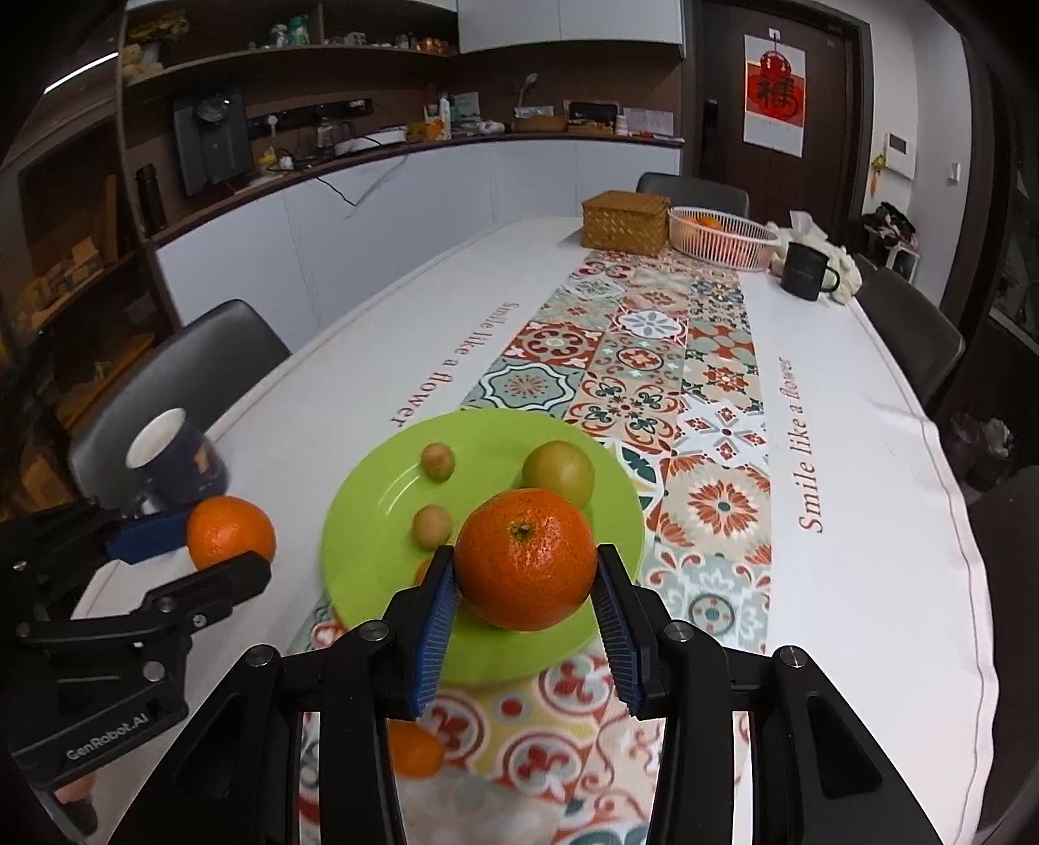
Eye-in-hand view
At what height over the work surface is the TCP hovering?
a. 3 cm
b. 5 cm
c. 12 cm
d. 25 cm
c. 12 cm
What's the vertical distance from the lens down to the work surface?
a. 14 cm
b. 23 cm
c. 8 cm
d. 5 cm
b. 23 cm
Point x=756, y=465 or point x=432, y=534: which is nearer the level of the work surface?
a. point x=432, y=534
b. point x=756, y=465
b. point x=756, y=465
